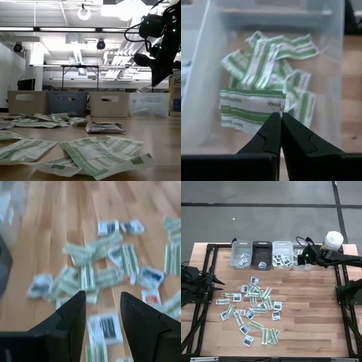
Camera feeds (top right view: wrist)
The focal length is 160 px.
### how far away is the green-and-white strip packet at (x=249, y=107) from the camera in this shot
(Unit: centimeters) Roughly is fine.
The green-and-white strip packet at (x=249, y=107) sits about 13 centimetres away.

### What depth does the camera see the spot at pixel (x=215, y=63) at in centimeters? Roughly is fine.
About 21 centimetres from the camera.

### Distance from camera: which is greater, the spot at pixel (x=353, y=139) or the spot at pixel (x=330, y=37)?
I'd go with the spot at pixel (x=330, y=37).

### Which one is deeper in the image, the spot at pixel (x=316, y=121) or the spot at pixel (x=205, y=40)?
The farther one is the spot at pixel (x=316, y=121).

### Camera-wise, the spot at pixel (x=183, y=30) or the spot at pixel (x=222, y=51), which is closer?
Looks like the spot at pixel (x=222, y=51).

